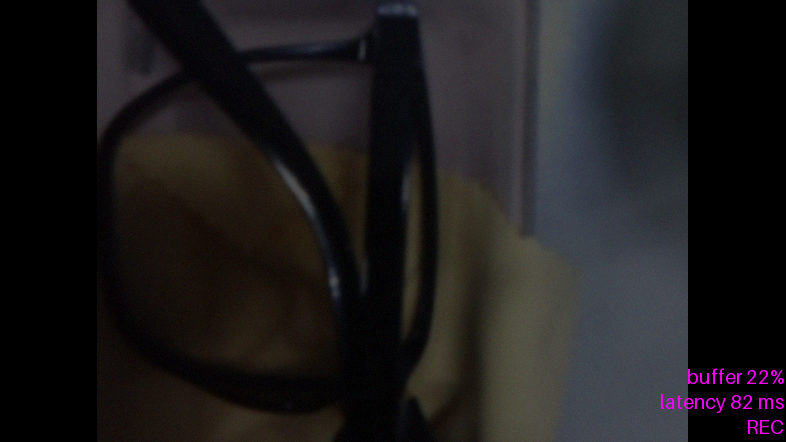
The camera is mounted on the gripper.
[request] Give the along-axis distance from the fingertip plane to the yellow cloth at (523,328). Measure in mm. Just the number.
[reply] 17
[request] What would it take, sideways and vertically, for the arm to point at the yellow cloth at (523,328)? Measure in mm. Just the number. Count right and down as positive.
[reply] +24, -2
